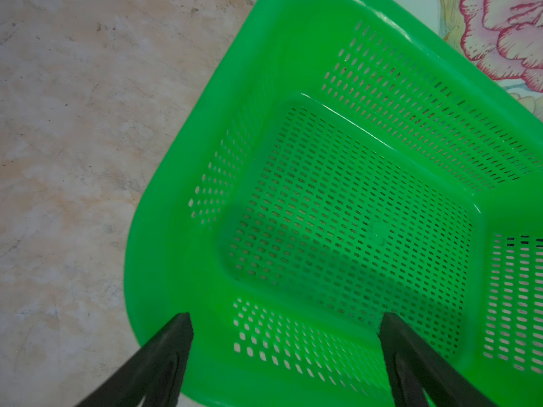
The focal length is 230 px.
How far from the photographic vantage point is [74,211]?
0.179m

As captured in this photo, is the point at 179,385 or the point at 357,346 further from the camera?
the point at 357,346

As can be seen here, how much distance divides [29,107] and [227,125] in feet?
0.565

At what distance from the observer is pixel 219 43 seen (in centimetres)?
23.7

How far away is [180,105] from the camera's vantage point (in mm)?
215

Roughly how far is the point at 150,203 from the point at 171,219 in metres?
0.011

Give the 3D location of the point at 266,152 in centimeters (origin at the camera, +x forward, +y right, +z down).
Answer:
(21.5, -0.4, -4.5)

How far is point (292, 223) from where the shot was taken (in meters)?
0.210

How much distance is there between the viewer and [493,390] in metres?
0.200

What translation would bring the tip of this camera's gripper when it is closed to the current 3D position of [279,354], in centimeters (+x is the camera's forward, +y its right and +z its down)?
(3.4, -0.2, 3.1)

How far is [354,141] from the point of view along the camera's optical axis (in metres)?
0.243

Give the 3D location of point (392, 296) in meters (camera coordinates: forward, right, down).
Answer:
(0.225, 0.124, 0.089)

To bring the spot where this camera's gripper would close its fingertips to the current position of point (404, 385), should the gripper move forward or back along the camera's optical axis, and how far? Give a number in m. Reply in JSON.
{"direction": "back", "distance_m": 0.017}

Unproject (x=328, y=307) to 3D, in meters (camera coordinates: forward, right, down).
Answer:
(0.204, 0.052, 0.087)

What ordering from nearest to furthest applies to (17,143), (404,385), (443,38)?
(404,385) < (17,143) < (443,38)

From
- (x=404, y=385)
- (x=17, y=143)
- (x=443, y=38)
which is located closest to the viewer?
(x=404, y=385)

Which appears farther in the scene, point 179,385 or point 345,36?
point 345,36

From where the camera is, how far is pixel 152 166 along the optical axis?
19.9 centimetres

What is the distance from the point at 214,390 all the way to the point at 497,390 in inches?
10.51

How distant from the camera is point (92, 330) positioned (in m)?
0.169

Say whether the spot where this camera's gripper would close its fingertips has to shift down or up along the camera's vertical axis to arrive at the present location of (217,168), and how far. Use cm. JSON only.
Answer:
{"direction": "up", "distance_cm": 6.8}

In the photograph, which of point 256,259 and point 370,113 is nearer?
point 256,259

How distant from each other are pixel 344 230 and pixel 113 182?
204 millimetres

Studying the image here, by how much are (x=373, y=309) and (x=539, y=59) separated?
25.8cm

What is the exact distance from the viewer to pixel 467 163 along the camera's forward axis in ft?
0.783

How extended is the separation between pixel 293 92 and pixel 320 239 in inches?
5.47

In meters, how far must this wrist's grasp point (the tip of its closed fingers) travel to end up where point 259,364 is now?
0.035
